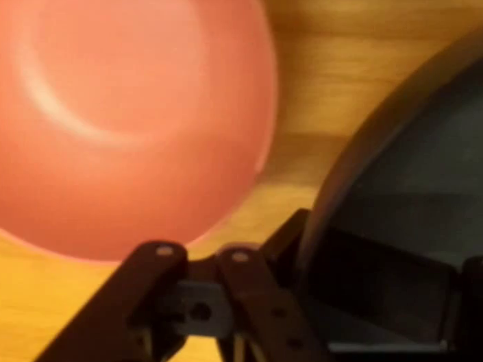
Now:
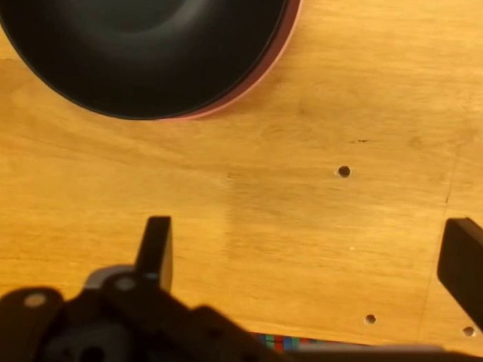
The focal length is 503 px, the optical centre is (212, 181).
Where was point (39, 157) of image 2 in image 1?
[3, 256]
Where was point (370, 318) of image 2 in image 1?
out of view
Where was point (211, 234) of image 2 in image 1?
hidden
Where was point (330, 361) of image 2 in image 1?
on the gripper
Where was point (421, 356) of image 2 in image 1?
on the gripper
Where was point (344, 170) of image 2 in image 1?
hidden
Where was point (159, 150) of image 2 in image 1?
hidden
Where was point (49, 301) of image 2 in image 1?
on the gripper
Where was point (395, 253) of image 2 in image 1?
out of view
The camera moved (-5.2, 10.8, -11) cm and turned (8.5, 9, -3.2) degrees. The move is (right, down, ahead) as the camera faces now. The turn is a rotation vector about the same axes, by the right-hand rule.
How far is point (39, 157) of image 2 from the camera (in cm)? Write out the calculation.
In image 1: (3, 256)
Lens distortion: small
With the camera's turn undone = (3, 256) rotated by (-8.5, -9, 3.2) degrees = (-113, 329)
Parallax in y = 329 - 157 = 172 px
Pixels from centre = 329 - 181 = 148 px
Depth = (focal length × move down - pixels from centre × move ahead) / parallax = (503 × 10.8 - 148 × (-11)) / 172 = (5432.4 - (-1628)) / 172 = 7060.4 / 172 = 41.0 cm
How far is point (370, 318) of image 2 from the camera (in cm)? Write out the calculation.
In image 1: out of view, so can't triangulate
Depth by eye ≈ 42.5 cm
